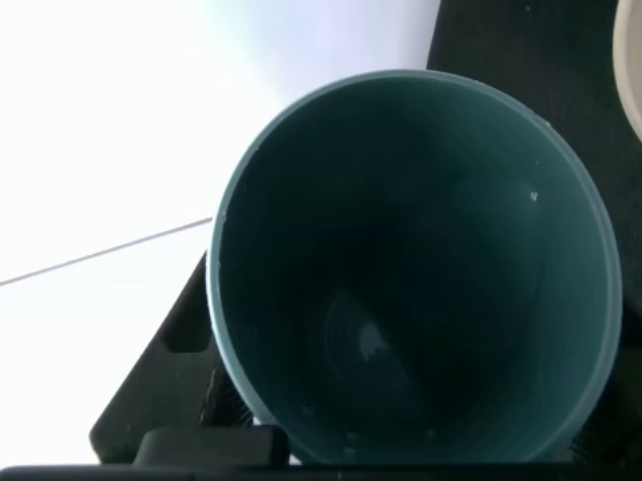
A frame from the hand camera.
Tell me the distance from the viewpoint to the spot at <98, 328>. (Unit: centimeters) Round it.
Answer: 41 centimeters
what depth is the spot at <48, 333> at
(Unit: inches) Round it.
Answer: 16 inches
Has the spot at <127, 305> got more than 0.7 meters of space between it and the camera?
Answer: No
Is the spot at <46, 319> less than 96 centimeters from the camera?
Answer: Yes
